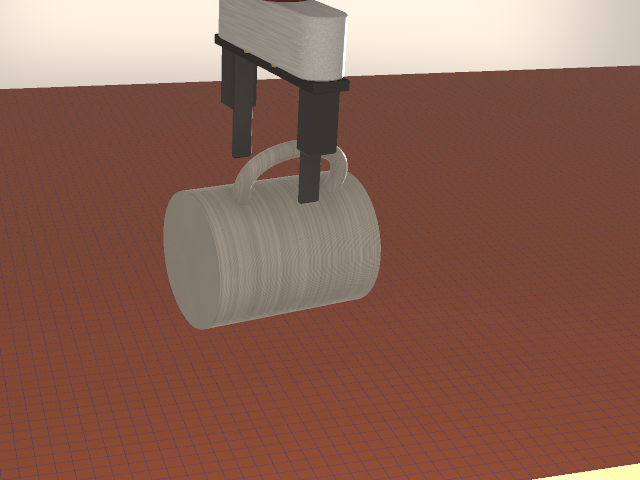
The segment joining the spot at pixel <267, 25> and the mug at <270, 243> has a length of 0.12 m.
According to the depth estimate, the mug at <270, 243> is 0.67 m from the camera.
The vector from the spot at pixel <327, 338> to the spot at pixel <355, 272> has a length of 2.21 m.
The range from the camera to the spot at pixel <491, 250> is 3.48 m.
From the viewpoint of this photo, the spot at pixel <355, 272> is 0.70 m away.
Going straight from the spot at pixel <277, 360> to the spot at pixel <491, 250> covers 0.95 m.
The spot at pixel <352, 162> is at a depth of 4.19 m.
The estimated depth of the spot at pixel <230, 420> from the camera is 2.52 m.
